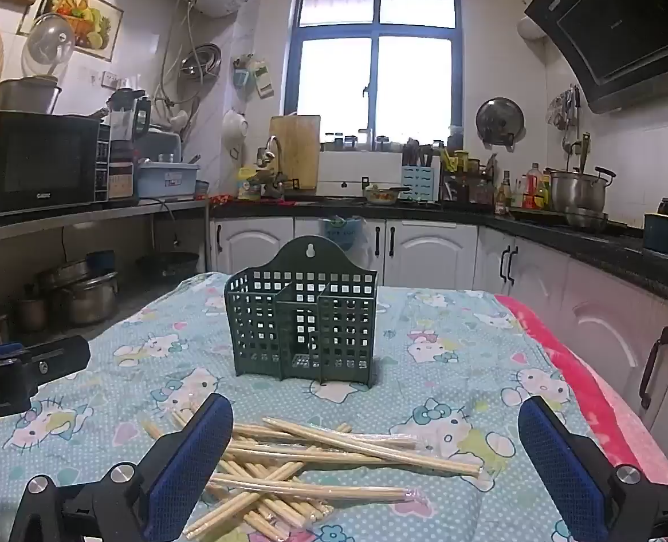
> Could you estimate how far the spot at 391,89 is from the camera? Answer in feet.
6.7 ft.
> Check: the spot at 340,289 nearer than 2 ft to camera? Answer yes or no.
Yes
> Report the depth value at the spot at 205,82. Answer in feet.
About 5.7 ft.
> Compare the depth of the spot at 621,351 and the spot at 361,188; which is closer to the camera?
The spot at 621,351 is nearer the lens.
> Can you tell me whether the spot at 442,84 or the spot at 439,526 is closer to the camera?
The spot at 439,526, by the look of it.
